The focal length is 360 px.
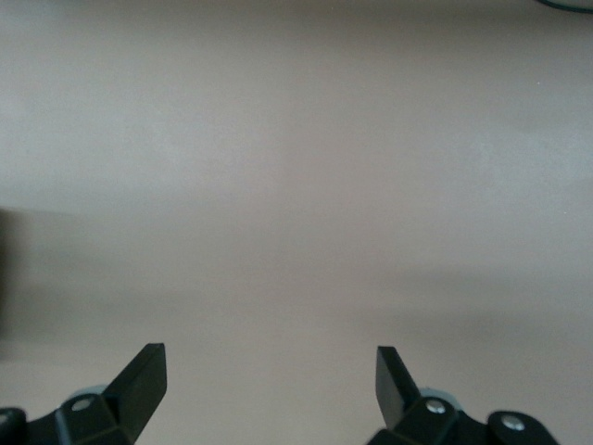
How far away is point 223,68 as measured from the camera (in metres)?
0.529

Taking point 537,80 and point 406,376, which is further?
point 537,80

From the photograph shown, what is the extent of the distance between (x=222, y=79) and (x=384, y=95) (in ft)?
0.784

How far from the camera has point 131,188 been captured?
21.72 inches

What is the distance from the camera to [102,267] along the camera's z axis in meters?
0.565

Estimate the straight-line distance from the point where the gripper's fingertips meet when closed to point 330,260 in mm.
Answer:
385

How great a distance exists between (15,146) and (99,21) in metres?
0.234

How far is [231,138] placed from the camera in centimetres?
53.7

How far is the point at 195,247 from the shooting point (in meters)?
0.554

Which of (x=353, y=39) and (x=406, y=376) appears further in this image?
(x=353, y=39)

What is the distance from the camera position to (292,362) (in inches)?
22.05

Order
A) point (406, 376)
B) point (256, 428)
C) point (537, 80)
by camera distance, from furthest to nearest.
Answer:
point (256, 428), point (537, 80), point (406, 376)

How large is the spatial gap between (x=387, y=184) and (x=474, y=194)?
12.9 centimetres

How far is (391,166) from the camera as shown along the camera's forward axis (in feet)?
1.735

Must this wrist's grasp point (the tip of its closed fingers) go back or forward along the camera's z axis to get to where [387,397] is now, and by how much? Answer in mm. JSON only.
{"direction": "back", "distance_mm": 35}

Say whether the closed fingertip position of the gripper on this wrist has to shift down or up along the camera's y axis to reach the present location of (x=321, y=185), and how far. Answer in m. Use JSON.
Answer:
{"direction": "up", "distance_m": 0.116}

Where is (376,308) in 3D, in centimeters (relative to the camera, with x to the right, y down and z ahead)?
(11.9, 12.9, 54.6)

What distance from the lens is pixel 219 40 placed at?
20.73 inches

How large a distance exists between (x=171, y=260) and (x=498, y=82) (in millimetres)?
552

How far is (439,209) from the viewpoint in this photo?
530 mm

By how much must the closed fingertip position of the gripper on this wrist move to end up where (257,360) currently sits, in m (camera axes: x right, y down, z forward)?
(-0.055, 0.155, 0.399)

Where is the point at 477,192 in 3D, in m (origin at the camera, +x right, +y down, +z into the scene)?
(0.263, -0.046, 0.525)

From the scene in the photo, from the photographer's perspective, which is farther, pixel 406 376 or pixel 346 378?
pixel 346 378

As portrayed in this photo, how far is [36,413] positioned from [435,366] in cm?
65.4

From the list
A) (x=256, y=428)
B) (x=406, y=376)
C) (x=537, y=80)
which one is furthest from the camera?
(x=256, y=428)

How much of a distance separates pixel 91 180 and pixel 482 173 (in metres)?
0.593

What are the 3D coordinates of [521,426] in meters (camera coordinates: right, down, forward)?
(0.058, 0.053, 0.093)
